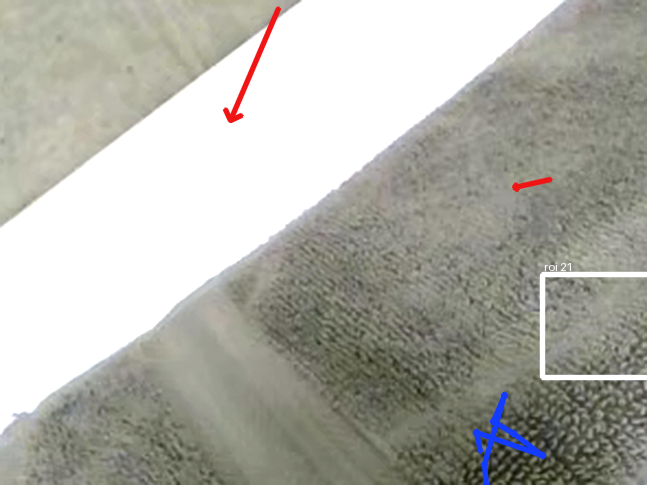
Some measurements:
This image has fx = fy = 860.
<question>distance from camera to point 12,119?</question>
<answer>63.9 cm.</answer>
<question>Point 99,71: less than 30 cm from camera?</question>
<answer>No.</answer>
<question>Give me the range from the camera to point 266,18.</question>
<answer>72.2 cm.</answer>
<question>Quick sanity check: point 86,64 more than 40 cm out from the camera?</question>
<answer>Yes.</answer>
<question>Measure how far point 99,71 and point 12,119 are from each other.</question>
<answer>7.5 cm.</answer>
